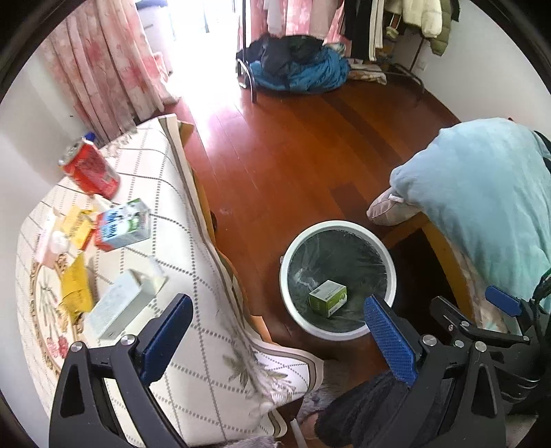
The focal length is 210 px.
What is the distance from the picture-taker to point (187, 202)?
12.71 inches

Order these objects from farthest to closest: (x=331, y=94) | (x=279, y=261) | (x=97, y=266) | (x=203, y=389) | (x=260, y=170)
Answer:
1. (x=331, y=94)
2. (x=260, y=170)
3. (x=279, y=261)
4. (x=97, y=266)
5. (x=203, y=389)

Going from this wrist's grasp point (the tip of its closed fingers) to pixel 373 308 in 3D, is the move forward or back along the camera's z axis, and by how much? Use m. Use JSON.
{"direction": "back", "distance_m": 0.037}

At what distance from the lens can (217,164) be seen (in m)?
0.82

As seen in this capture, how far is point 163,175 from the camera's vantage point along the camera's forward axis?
0.924 feet

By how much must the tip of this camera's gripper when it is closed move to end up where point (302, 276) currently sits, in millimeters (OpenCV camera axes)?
(76, 94, 488)

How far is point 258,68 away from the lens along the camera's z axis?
854mm

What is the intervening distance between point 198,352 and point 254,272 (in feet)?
1.54

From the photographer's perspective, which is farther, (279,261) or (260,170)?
(260,170)

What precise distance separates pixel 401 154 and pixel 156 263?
1.09 m

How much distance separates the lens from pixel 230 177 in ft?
2.62

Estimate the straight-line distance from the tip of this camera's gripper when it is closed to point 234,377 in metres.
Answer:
0.14

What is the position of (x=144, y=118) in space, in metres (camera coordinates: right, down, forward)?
(-0.811, -0.710, 0.959)

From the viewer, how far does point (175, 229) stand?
9.84 inches

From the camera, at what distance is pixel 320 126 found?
2.995 feet

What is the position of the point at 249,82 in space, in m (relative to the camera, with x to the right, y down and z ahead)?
(-0.157, -0.869, 0.977)

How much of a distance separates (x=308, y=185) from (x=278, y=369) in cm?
65.2

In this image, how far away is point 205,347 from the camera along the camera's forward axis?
19.7cm

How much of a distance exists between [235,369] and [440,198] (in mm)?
355

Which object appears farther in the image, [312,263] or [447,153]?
[312,263]

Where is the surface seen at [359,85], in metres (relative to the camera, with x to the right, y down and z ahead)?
(0.567, -1.022, 1.108)

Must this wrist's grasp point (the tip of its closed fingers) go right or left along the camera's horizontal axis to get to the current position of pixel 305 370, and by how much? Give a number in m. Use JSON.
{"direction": "right", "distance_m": 0.048}

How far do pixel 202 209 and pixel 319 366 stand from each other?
416 millimetres

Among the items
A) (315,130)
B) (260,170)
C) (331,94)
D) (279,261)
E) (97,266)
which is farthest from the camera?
(331,94)

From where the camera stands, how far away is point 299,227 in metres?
0.72

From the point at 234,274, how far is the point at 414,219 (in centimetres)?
45.3
